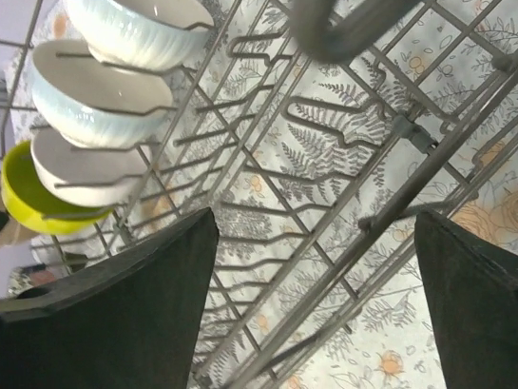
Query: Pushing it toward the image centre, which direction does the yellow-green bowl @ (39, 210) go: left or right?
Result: Right.
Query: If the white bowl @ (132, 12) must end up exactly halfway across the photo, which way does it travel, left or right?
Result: Right.
